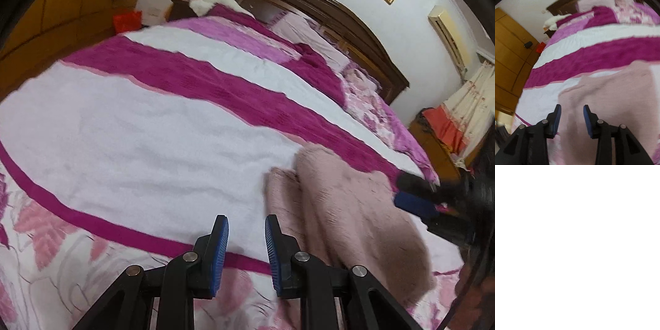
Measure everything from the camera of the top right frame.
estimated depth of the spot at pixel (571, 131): 18 centimetres
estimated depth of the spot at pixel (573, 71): 30 centimetres
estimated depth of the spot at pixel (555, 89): 30 centimetres
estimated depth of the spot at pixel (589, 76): 25 centimetres
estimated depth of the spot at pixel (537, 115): 28 centimetres
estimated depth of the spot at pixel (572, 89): 26 centimetres
